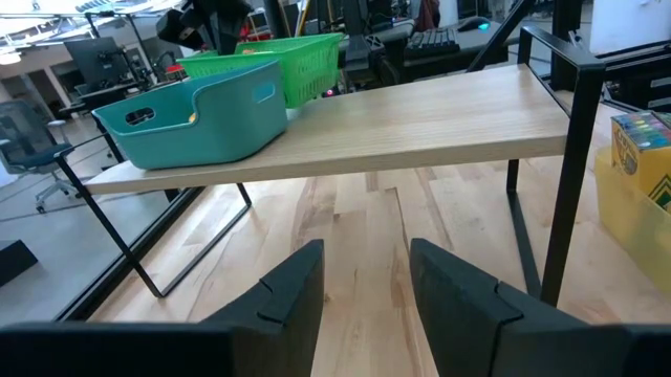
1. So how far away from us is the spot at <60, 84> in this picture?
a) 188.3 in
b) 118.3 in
b)
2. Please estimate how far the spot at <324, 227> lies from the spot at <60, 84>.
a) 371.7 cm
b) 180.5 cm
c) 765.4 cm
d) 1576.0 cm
a)
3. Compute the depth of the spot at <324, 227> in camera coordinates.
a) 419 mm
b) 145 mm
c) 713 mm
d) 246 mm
a)
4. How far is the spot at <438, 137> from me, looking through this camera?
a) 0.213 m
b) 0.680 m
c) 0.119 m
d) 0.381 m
a)
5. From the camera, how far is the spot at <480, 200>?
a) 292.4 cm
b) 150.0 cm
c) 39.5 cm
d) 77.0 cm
c)
